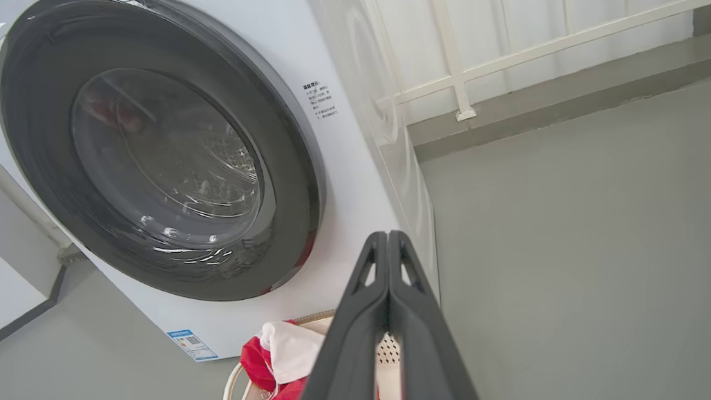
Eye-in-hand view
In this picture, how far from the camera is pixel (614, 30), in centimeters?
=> roughly 104.5 centimeters
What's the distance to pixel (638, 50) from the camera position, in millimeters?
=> roughly 1157 millimeters
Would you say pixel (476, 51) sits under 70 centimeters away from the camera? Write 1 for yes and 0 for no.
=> 0
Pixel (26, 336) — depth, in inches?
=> roughly 54.8 inches
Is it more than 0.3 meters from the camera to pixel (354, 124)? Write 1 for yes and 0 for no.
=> 1
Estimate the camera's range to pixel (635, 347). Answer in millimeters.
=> roughly 476 millimeters
